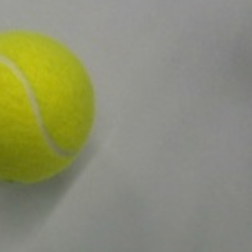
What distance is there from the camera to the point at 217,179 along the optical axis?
238mm

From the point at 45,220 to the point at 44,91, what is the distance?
7.4 centimetres

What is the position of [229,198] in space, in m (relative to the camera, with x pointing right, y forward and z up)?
(0.057, 0.235, -0.041)

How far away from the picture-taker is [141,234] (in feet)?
0.67

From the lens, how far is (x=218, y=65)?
27.7 centimetres

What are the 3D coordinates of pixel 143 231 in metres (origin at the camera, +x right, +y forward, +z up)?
(0.008, 0.206, -0.054)

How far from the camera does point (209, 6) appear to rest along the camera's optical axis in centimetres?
29.8

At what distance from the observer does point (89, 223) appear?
19.5 centimetres

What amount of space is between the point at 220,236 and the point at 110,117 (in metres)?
0.09

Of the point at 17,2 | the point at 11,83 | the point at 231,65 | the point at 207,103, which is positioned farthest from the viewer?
the point at 231,65

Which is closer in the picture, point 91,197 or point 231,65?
point 91,197

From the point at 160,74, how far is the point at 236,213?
3.64 inches

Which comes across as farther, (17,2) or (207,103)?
(207,103)

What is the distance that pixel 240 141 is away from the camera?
25.7cm

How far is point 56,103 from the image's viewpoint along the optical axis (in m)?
0.15

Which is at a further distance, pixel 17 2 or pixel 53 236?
pixel 17 2

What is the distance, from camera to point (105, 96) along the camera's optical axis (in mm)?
232

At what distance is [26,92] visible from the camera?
0.459 feet

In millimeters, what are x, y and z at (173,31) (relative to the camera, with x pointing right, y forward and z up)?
(31, 274, 65)

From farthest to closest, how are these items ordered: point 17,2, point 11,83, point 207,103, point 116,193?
point 207,103, point 17,2, point 116,193, point 11,83

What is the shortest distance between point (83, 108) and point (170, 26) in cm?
14.2

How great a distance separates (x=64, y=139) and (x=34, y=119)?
0.01 metres
